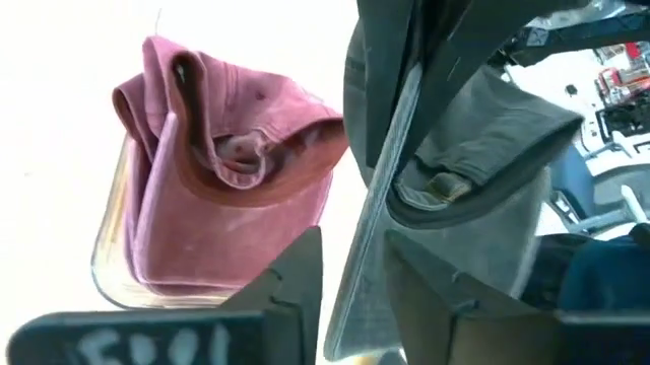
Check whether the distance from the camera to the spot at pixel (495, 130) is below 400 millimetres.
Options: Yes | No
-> Yes
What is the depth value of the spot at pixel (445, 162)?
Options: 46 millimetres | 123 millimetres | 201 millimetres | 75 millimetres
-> 201 millimetres
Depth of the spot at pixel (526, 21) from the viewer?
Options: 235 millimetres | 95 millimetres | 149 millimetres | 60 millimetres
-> 95 millimetres
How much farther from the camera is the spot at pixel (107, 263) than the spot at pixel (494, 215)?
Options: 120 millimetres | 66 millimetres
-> 66 millimetres
